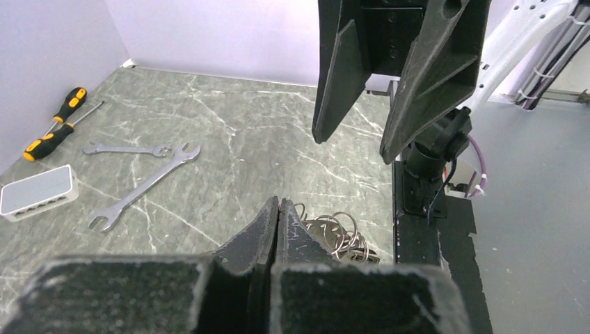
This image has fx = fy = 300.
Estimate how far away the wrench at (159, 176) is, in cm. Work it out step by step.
Actual size ≈ 20.4 cm
Edges: (105, 218), (198, 146)
Apparent size = sqrt((198 - 105)^2 + (218 - 146)^2) = 118 px
Distance from the camera = focal length * actual size / apparent size = 300 * 20.4 / 118 = 51.9 cm
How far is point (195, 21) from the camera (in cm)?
71.7
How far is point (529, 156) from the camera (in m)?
0.57
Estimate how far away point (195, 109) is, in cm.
67.0
